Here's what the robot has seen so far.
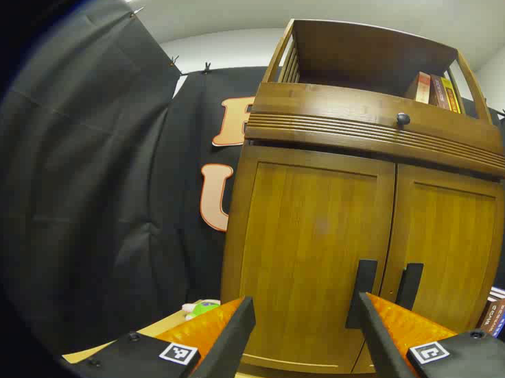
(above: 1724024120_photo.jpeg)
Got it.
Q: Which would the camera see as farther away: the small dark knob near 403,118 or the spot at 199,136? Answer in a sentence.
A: Out of the small dark knob near 403,118 and the spot at 199,136, the one further from the camera is the spot at 199,136.
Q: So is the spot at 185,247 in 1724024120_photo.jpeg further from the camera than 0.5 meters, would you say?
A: yes
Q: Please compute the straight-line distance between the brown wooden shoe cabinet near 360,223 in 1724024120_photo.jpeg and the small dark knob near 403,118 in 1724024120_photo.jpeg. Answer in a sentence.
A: The Euclidean distance from the brown wooden shoe cabinet near 360,223 in 1724024120_photo.jpeg to the small dark knob near 403,118 in 1724024120_photo.jpeg measures 0.231 meters.
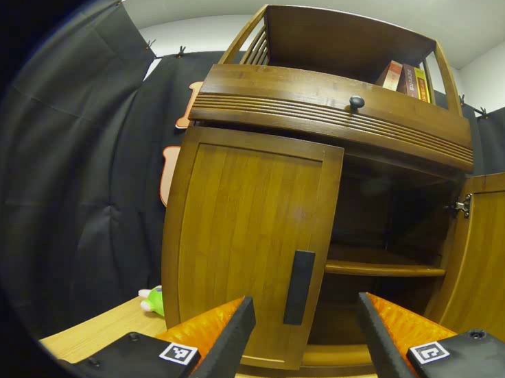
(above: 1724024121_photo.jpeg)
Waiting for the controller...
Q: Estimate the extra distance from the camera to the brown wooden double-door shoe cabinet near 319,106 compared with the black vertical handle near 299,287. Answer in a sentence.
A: The distance from the camera to the brown wooden double-door shoe cabinet near 319,106 exceeds that to the black vertical handle near 299,287 by 0.055 meters.
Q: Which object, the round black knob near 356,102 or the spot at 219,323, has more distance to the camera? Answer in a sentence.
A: Of the round black knob near 356,102 and the spot at 219,323, the one sitting further away is the round black knob near 356,102.
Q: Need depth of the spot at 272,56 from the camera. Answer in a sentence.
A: The distance from the camera to the spot at 272,56 is 0.808 meters.
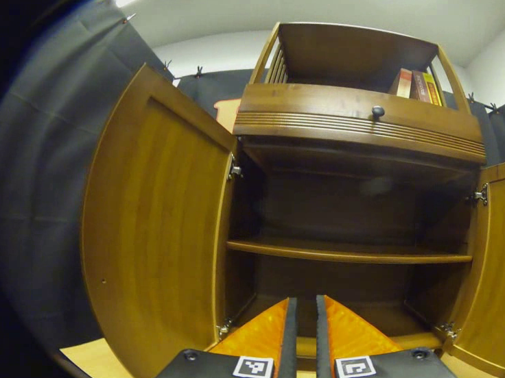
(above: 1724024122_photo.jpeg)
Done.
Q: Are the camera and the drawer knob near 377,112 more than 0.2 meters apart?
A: yes
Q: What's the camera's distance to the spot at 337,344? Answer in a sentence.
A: In camera coordinates, the spot at 337,344 has a depth of 0.061 meters.
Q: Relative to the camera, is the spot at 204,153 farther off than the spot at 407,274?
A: no
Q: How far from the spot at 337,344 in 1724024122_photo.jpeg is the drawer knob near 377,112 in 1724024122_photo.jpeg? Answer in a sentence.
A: In the real scene, the drawer knob near 377,112 in 1724024122_photo.jpeg and the spot at 337,344 in 1724024122_photo.jpeg are separated by 0.431 meters, point to point.
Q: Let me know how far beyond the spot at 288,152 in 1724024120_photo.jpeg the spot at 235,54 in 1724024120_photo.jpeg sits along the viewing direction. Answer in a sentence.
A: Seen from the camera, the spot at 235,54 in 1724024120_photo.jpeg lies further off than the spot at 288,152 in 1724024120_photo.jpeg by about 0.870 meters.
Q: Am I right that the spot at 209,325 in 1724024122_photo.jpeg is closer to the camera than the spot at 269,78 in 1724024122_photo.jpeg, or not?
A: yes
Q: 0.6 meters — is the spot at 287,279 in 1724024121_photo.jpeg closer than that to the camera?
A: yes
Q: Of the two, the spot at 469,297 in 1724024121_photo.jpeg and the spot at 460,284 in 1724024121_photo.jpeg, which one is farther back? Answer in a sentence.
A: Of the spot at 469,297 in 1724024121_photo.jpeg and the spot at 460,284 in 1724024121_photo.jpeg, the more distant from the viewpoint is the spot at 460,284 in 1724024121_photo.jpeg.
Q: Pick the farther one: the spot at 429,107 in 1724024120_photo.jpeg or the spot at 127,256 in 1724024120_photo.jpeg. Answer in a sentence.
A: Of the spot at 429,107 in 1724024120_photo.jpeg and the spot at 127,256 in 1724024120_photo.jpeg, the one with the larger depth is the spot at 127,256 in 1724024120_photo.jpeg.
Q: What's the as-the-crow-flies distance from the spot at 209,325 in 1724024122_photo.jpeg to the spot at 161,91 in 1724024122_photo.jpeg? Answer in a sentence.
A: The real-world distance between the spot at 209,325 in 1724024122_photo.jpeg and the spot at 161,91 in 1724024122_photo.jpeg is approximately 0.439 meters.
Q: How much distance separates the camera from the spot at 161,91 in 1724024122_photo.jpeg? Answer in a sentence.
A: The z-distance from the camera to the spot at 161,91 in 1724024122_photo.jpeg is 0.228 meters.
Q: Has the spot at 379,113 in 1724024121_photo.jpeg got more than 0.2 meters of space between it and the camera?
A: yes
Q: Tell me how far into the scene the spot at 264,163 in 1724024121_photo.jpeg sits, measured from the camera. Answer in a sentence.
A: From where the picture was taken, the spot at 264,163 in 1724024121_photo.jpeg is about 0.352 meters away.
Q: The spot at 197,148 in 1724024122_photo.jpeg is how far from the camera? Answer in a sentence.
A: Along the camera's viewing axis, the spot at 197,148 in 1724024122_photo.jpeg is 0.327 meters out.
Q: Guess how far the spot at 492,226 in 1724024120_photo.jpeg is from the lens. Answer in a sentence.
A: In camera coordinates, the spot at 492,226 in 1724024120_photo.jpeg has a depth of 0.230 meters.
